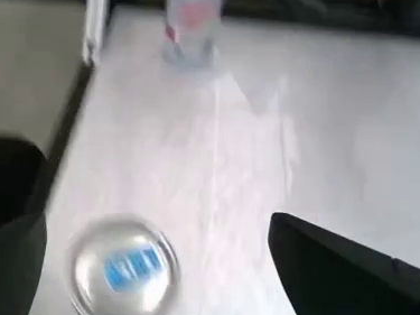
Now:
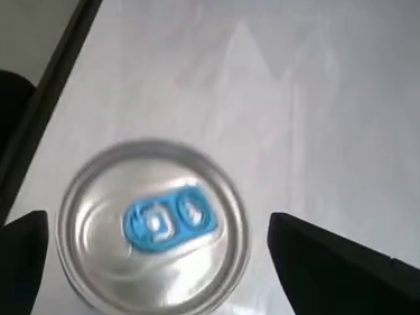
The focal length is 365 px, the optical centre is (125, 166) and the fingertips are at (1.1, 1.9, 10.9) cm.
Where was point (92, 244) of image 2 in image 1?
[88, 282]
